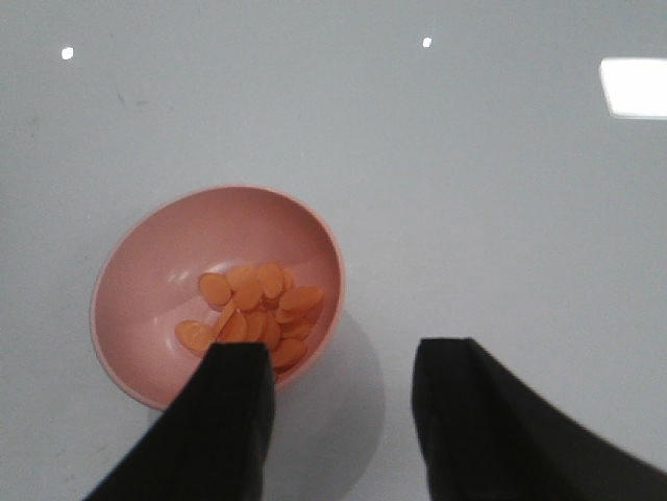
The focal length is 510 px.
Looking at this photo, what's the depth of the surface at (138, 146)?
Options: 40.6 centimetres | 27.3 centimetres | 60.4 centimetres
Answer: 40.6 centimetres
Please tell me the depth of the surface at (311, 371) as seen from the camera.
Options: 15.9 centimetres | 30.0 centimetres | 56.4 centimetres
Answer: 30.0 centimetres
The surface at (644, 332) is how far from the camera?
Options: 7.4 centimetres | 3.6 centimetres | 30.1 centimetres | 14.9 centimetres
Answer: 30.1 centimetres
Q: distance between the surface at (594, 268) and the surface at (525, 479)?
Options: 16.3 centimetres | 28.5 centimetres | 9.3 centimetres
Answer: 28.5 centimetres
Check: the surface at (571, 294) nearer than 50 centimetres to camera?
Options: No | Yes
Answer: Yes
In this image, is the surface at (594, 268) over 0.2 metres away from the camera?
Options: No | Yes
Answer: Yes
